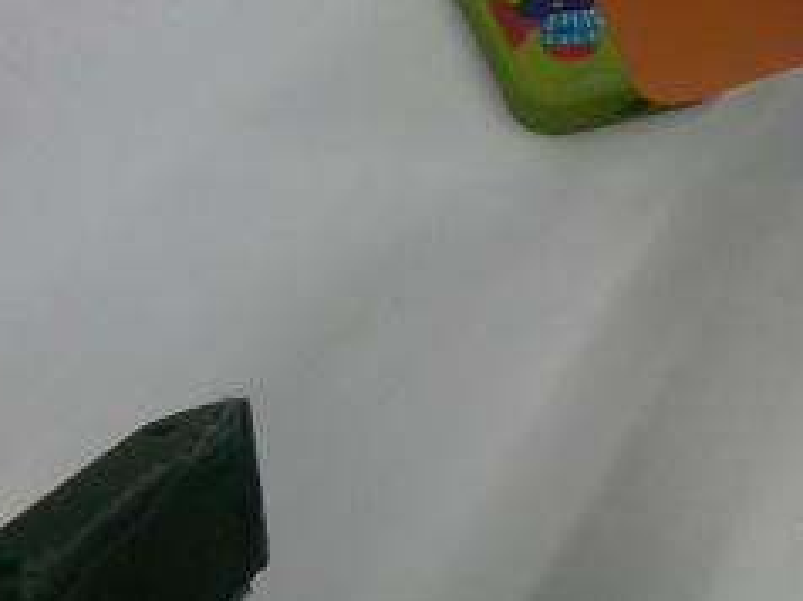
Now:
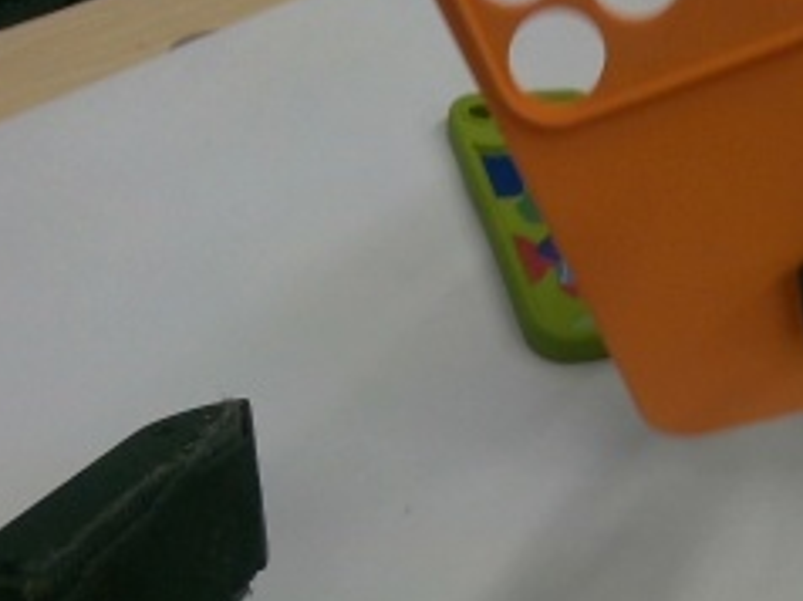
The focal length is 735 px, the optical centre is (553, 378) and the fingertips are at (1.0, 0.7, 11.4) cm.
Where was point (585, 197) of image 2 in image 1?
out of view
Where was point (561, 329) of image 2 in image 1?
[552, 94]
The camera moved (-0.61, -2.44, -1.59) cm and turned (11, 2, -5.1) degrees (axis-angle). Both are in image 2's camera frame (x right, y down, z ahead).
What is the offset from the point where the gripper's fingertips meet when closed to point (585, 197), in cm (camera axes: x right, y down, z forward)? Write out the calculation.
In image 1: out of view, so can't triangulate
Depth by eye ≈ 14.0 cm
Right of the camera = (x - centre x) * depth / focal length = (585 - 553) * 14.0 / 735 = 0.6 cm
Down from the camera = (y - centre y) * depth / focal length = (197 - 378) * 14.0 / 735 = -3.4 cm
From the fingertips = (right, down, depth) - fingertips = (0.6, -3.4, 14.0) - (1.0, 0.7, 11.4) = (-0.4, -4.1, 2.6) cm
Between the fingers? no
